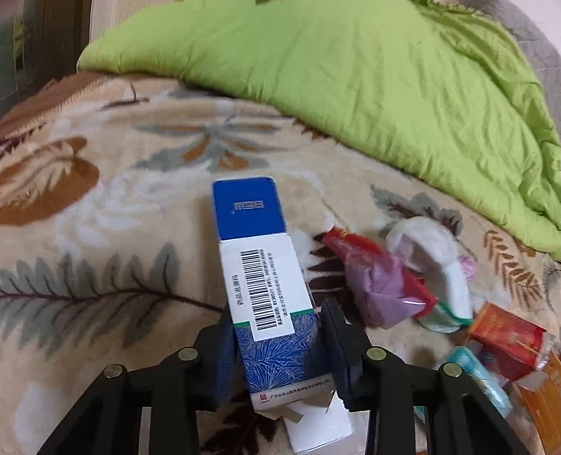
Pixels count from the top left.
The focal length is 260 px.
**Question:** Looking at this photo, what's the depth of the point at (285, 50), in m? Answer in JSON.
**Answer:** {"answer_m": 0.291}

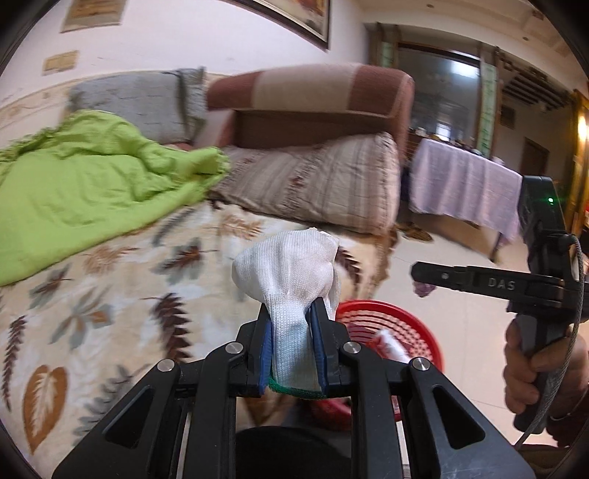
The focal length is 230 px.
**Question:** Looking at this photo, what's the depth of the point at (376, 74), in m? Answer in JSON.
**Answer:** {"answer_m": 0.523}

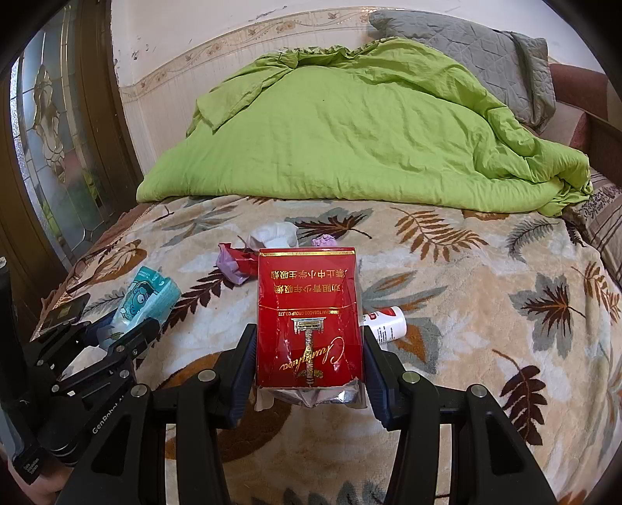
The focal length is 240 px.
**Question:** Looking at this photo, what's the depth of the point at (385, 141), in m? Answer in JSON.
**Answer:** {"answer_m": 0.434}

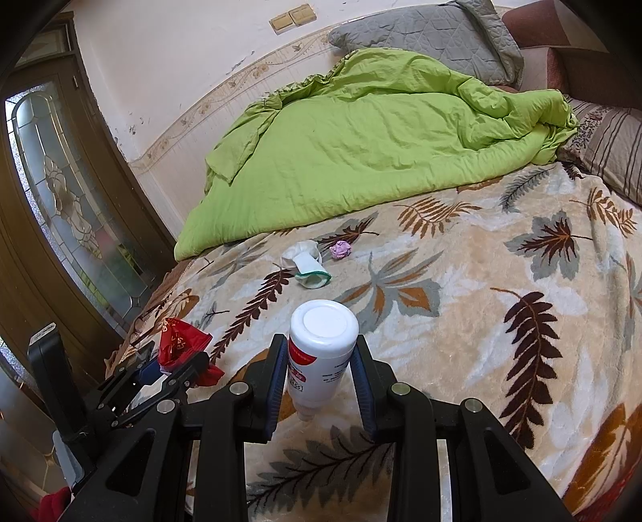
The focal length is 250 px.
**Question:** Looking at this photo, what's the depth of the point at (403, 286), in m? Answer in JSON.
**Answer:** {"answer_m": 0.287}

